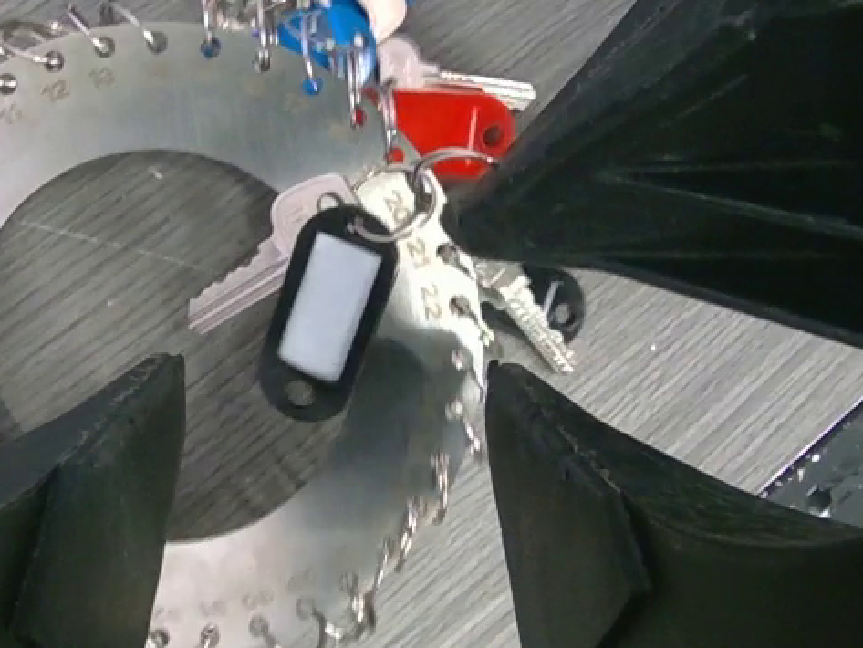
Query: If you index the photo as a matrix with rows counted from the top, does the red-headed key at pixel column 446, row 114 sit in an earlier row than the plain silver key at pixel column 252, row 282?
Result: yes
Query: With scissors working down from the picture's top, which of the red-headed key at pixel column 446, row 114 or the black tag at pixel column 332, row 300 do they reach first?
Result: the red-headed key
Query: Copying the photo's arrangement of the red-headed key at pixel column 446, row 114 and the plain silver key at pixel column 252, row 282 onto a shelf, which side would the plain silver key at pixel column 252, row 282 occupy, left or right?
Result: left
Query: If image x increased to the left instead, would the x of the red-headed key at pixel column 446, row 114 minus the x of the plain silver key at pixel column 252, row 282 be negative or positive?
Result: negative
